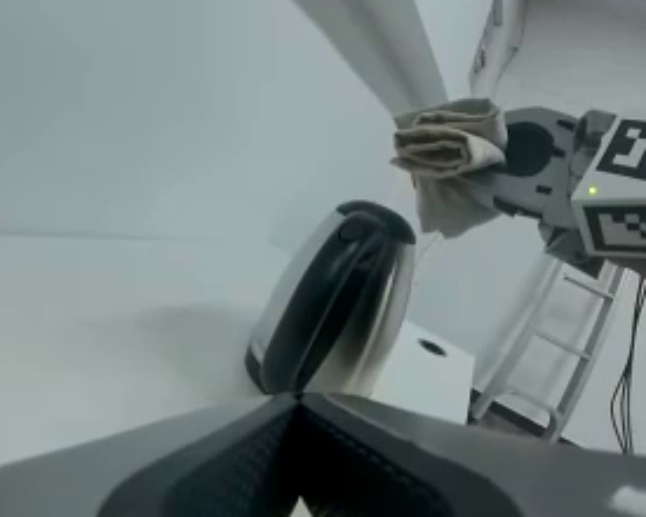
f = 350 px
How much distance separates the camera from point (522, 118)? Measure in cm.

The camera is 27.0 centimeters from point (522, 118).

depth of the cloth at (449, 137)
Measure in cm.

Depth: 25.7 centimeters.

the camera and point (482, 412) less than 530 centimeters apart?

Yep.

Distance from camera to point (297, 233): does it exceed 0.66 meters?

Yep.

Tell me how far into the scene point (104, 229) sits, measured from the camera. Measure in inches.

It's roughly 20.4 inches from the lens.

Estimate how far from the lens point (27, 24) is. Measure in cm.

28.3 centimeters, roughly.

